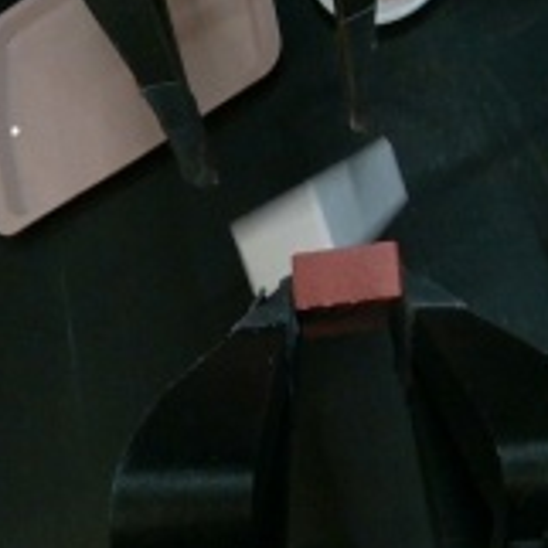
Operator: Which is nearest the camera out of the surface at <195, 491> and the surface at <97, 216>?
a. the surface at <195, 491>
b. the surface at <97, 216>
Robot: a
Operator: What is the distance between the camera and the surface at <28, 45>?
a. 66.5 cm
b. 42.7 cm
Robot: b
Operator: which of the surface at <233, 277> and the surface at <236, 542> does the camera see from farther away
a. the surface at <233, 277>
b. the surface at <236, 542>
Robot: a
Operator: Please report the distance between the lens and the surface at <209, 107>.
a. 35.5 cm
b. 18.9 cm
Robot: a
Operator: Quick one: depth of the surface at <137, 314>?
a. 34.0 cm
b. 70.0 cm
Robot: a
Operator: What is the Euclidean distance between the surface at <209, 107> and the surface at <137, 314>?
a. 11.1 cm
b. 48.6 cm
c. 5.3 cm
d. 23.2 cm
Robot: a
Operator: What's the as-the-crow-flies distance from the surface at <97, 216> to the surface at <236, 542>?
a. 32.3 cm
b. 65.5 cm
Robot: a
